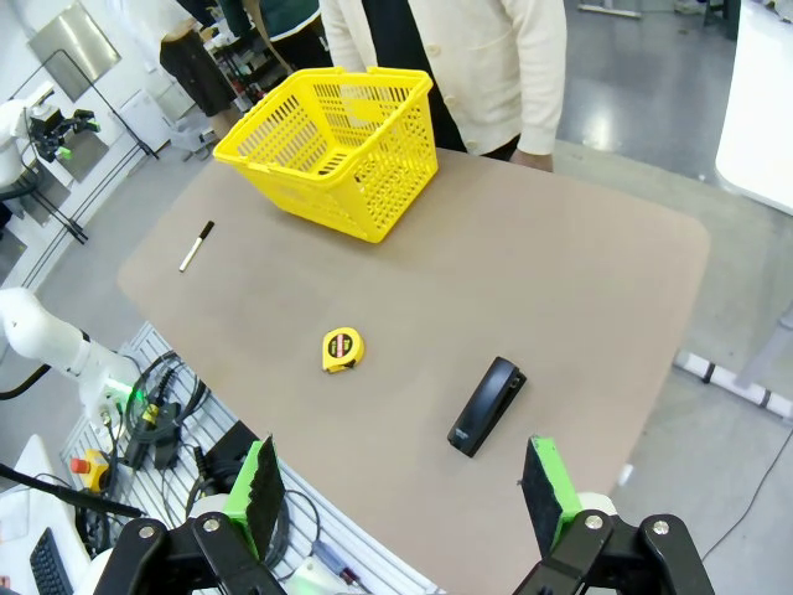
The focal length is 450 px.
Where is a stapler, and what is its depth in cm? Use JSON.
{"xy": [486, 404], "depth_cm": 48.7}
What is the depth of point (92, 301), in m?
2.81
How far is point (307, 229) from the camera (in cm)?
82.2
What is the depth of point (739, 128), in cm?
61.1
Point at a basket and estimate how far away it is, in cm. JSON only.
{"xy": [373, 186], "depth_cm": 63.9}
